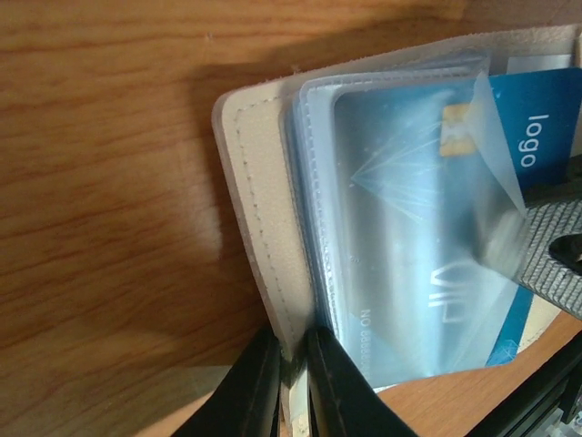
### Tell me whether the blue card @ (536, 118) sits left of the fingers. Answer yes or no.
no

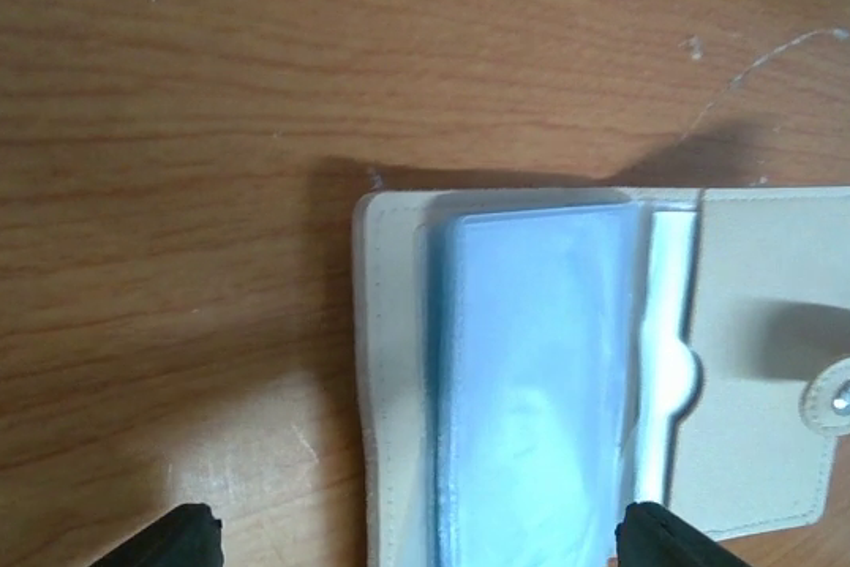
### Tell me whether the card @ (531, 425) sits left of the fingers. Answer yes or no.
no

